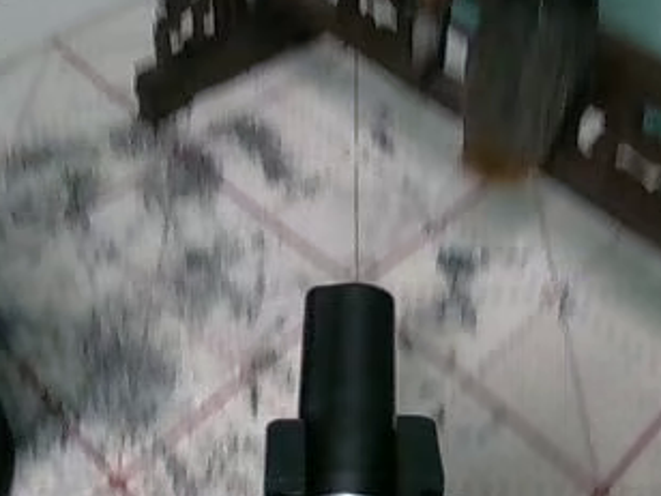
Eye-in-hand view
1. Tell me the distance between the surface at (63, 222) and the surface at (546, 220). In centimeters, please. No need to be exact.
approximately 18 centimetres
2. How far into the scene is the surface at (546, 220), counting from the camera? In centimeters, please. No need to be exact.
approximately 32 centimetres
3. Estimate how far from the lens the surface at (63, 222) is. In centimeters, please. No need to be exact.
approximately 32 centimetres
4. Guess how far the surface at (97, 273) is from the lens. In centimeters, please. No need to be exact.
approximately 30 centimetres
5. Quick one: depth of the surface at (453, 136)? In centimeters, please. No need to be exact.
approximately 35 centimetres
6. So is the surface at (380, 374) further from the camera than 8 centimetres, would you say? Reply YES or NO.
YES
